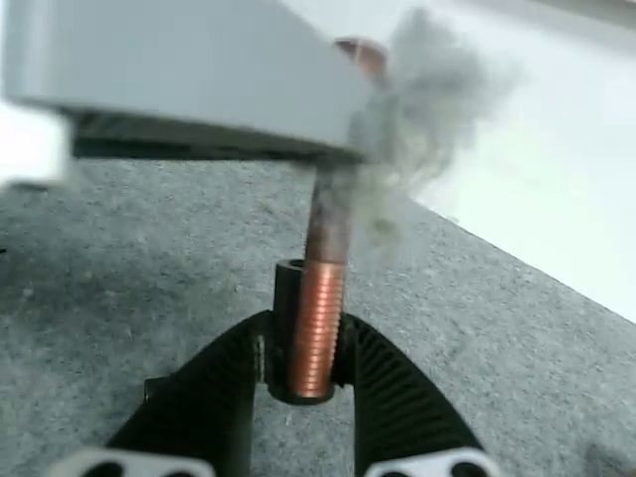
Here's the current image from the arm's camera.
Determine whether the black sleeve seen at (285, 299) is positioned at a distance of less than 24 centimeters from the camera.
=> yep
